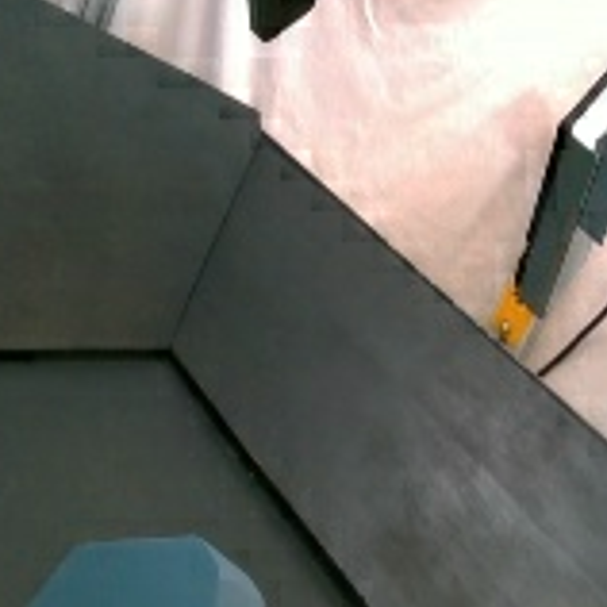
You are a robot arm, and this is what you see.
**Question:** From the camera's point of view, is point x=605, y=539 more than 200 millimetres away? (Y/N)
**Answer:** Y.

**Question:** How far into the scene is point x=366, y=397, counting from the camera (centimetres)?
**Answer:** 49.5 centimetres.

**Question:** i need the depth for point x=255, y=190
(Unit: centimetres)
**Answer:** 62.1 centimetres.

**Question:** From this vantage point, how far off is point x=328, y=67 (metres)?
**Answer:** 0.769 metres.

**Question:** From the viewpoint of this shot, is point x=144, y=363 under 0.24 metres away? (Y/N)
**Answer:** N.

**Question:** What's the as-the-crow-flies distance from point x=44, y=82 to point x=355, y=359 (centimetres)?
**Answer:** 29.3 centimetres.

